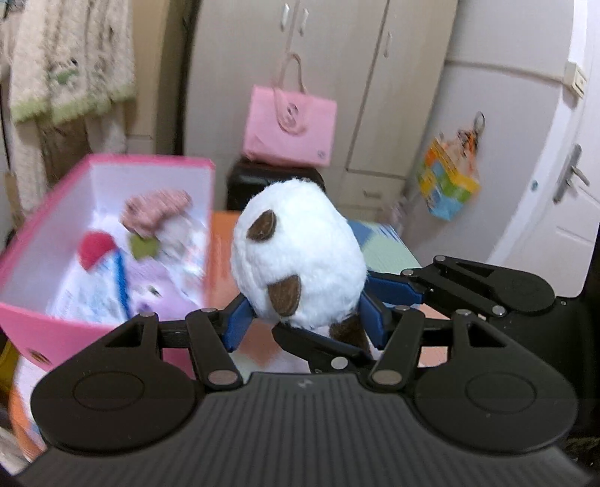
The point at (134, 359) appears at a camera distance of 5.9 centimetres.
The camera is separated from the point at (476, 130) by 86.0 centimetres.
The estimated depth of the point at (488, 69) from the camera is 76.3 centimetres.
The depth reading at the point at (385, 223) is 136.4 centimetres.
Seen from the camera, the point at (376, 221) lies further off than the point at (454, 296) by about 127.8 centimetres.
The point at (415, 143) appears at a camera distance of 120.5 centimetres.
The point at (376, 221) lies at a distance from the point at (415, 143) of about 45.5 centimetres.
